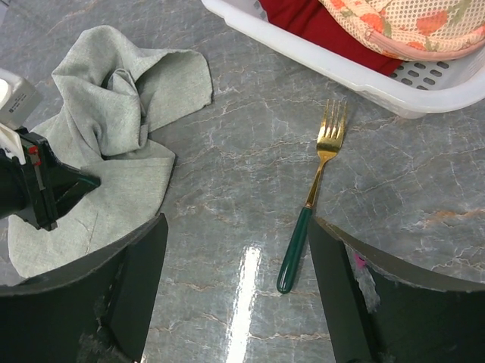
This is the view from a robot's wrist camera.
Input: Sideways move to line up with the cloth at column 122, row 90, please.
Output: 16.2 cm left
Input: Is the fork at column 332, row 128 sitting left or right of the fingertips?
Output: right
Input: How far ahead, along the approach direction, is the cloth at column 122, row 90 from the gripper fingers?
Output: 28.5 cm
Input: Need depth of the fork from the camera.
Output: 30.0 cm
